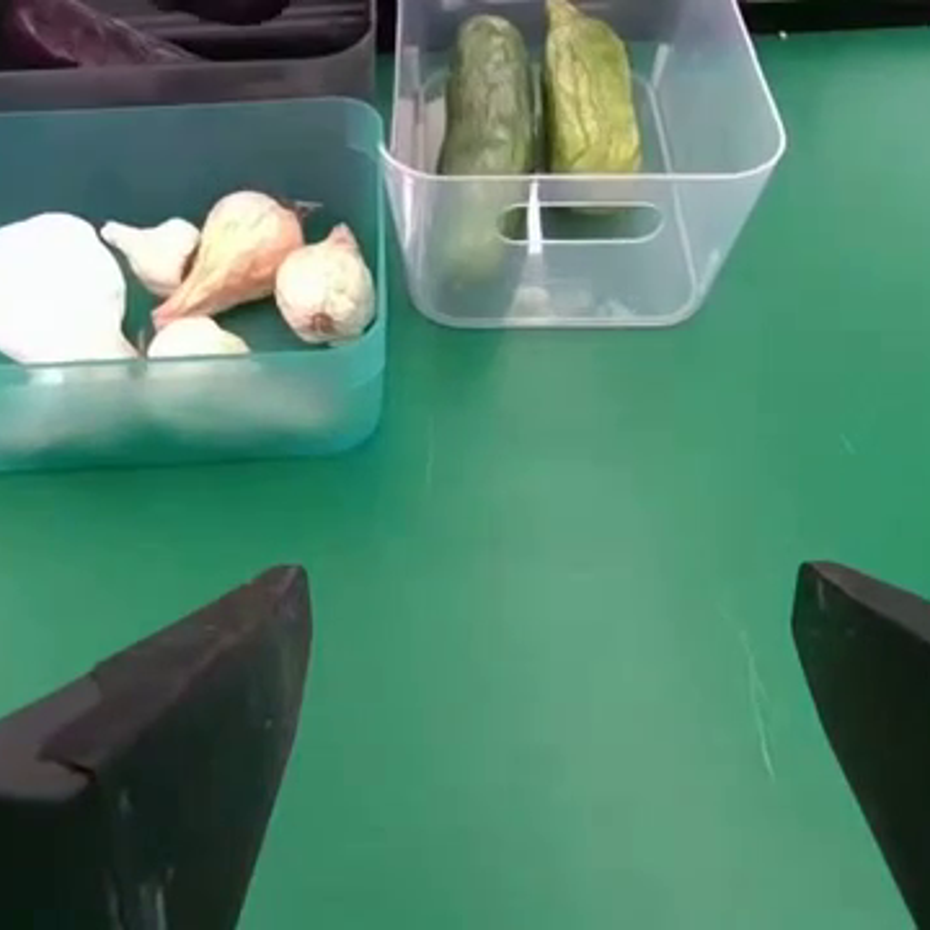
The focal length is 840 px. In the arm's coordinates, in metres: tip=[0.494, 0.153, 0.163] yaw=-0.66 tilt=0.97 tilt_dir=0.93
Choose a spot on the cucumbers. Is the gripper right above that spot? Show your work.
Cucumbers: pixel (484, 104)
Where the gripper would land: (522, 855)
Offset right in the image ≈ -0.005 m
Offset up in the image ≈ 0.286 m
Image right, in the arm's axes = (cos(yaw), sin(yaw)) = (cos(-0.66), sin(-0.66)) = (0.790, -0.613)
Image up, in the arm's axes = (-sin(yaw), cos(yaw)) = (0.613, 0.790)
Move = offset right × image right + offset up × image up = -0.005 × (0.790, -0.613) + 0.286 × (0.613, 0.790) = (0.171, 0.229) m
Target = tip + move = (0.494, 0.153) + (0.171, 0.229) = (0.665, 0.382) m
Distance to move = √(0.171² + 0.229²) = 0.286 m
Lined up (within 0.02 m)? 0.286 ≥ 0.02, so no
